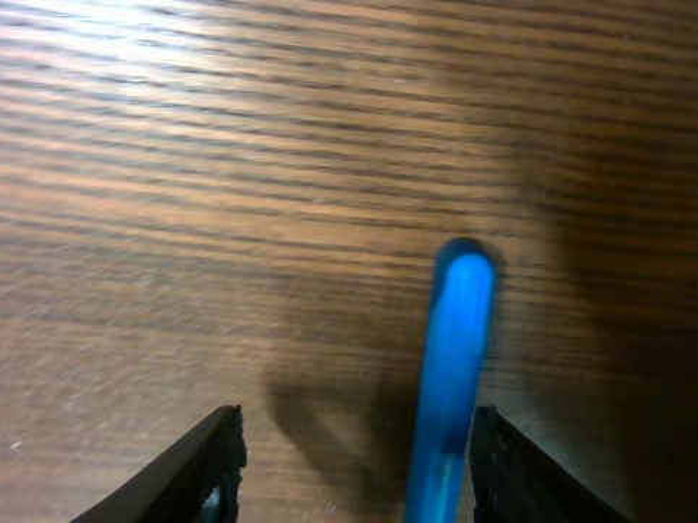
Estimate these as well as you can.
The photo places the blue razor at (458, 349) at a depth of 0.093m.
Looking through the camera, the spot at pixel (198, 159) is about 0.089m away.
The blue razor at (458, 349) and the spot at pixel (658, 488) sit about 0.080m from each other.
